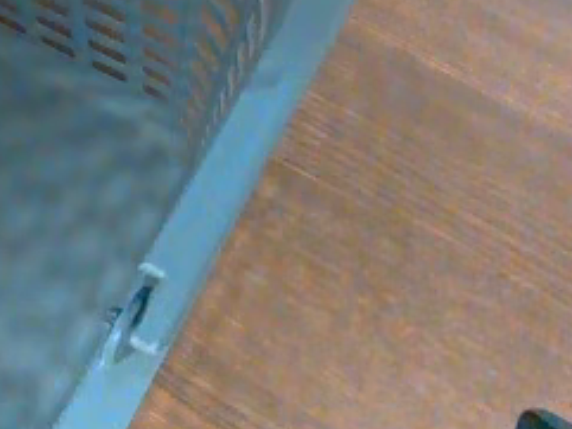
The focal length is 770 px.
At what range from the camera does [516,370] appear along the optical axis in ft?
1.628

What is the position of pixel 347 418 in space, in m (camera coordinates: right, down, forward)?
(0.034, 0.121, 0.478)

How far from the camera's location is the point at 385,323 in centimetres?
49.4

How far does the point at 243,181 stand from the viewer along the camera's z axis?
0.186m

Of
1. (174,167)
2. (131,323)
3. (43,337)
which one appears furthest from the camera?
(174,167)

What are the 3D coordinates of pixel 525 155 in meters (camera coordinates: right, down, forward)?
(0.149, -0.038, 0.528)

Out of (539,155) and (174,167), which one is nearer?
(174,167)

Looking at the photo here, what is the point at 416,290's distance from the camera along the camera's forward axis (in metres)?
0.501

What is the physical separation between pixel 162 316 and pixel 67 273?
0.974ft

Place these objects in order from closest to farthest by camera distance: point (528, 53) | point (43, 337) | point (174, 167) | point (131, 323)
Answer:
point (131, 323) < point (43, 337) < point (174, 167) < point (528, 53)

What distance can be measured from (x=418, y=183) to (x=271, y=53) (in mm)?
334

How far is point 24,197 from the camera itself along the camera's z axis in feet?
1.497

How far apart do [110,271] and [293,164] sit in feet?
0.458

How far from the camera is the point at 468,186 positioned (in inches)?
20.47

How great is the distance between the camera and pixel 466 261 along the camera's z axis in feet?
1.668

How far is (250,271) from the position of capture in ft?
1.615

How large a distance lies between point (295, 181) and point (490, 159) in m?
0.124

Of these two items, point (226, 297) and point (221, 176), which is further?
point (226, 297)

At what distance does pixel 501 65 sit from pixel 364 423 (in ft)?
0.820

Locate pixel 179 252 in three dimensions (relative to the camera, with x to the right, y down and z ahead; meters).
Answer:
(-0.025, 0.009, 0.178)

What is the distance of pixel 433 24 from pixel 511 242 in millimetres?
154

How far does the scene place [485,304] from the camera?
50.4cm

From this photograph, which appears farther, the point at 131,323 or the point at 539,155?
the point at 539,155
